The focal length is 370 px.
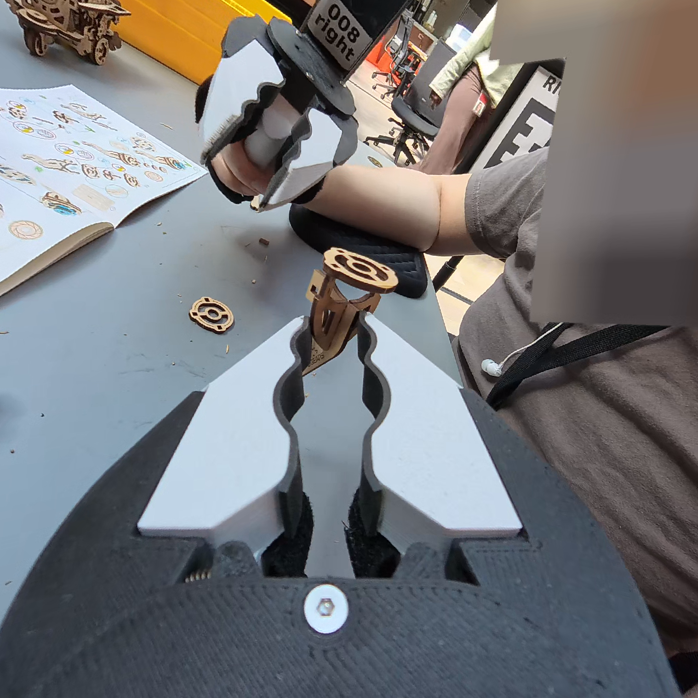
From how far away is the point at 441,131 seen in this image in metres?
2.115

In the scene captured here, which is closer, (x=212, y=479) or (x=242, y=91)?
(x=212, y=479)

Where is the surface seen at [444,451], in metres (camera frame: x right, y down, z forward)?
(0.020, 0.021, 0.078)

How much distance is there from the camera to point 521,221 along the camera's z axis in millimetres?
422

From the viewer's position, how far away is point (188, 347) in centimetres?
23.3

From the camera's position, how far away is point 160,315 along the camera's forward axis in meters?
0.237

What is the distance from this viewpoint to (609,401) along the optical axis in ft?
0.863

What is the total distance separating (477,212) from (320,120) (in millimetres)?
278

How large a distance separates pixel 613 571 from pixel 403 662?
0.121 ft

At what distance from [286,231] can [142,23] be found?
34.7 centimetres

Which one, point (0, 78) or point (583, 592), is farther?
point (0, 78)

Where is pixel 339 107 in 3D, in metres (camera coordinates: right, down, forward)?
(-0.008, -0.162, 0.248)

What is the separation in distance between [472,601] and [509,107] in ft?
3.010

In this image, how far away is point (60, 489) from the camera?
154 millimetres

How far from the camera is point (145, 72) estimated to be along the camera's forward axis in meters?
0.442

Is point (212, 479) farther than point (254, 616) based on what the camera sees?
Yes

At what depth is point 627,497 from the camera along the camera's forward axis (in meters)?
0.245

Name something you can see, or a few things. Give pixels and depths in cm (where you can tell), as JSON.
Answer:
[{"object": "loose wooden ring disc", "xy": [211, 314]}, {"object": "small wooden assembly", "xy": [347, 291]}, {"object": "open instruction booklet", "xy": [15, 196], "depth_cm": 21.4}, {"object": "built wooden vehicle", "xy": [63, 0], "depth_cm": 32.9}]
